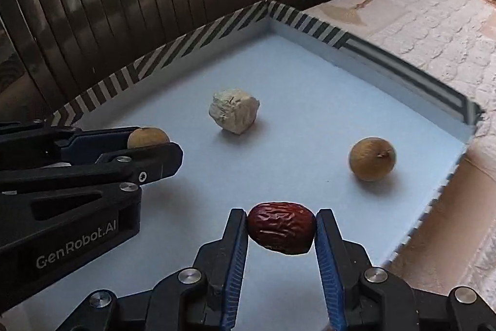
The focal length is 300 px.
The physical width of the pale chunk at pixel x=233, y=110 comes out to 3.2 cm.
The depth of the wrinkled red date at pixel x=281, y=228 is 10.9 cm.
